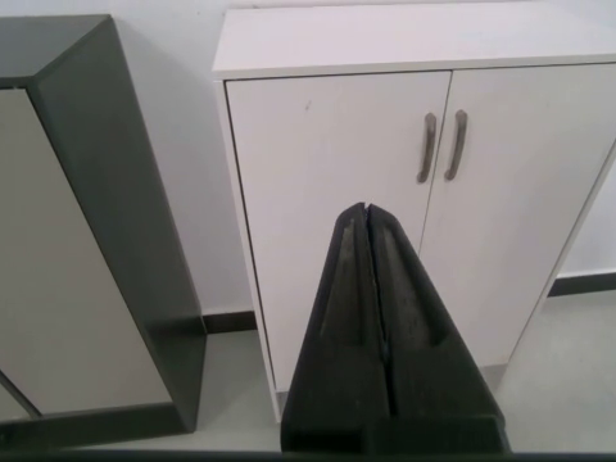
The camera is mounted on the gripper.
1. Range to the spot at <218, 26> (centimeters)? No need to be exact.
68 cm.
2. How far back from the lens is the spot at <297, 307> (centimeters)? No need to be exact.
69 cm.
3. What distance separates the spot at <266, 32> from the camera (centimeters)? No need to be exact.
55 cm.
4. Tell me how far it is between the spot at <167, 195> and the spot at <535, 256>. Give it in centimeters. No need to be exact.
70 cm.
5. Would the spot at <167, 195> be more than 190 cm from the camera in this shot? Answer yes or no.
No.
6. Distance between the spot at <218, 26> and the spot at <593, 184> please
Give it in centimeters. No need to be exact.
62 cm.
